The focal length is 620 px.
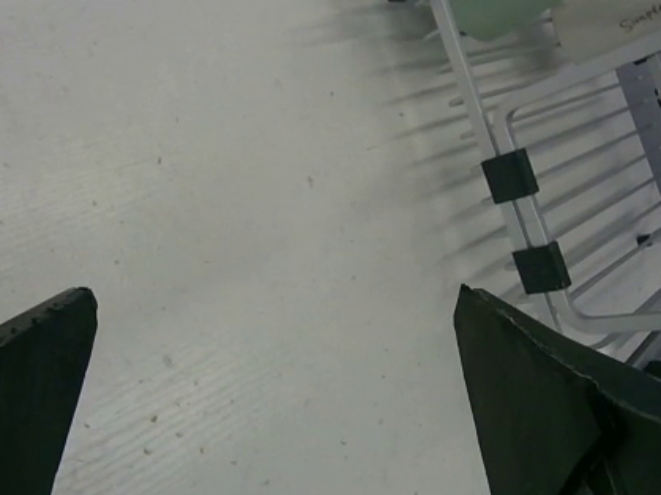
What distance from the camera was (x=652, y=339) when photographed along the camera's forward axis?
641 mm

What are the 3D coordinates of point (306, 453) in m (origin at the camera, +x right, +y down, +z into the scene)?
(-0.014, 0.119, 0.359)

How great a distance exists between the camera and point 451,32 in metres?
0.392

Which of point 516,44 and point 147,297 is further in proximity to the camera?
point 516,44

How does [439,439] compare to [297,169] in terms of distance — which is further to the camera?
[439,439]

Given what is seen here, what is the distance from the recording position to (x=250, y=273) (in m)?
0.354

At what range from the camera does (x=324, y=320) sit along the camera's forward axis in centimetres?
38.2

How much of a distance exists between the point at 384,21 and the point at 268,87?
130 mm

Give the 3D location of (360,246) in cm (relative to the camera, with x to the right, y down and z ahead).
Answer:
(1.9, -0.1, 41.0)

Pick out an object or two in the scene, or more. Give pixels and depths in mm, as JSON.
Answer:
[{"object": "rack", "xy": [530, 208], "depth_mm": 393}]

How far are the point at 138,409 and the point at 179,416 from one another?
0.023 meters

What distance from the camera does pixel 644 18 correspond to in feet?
1.465

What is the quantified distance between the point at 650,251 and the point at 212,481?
0.538 meters

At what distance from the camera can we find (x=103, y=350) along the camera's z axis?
0.295 m

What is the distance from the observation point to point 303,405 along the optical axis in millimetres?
363

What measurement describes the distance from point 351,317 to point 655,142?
405mm

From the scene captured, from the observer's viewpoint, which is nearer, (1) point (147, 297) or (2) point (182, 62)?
(1) point (147, 297)

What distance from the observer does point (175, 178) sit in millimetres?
333
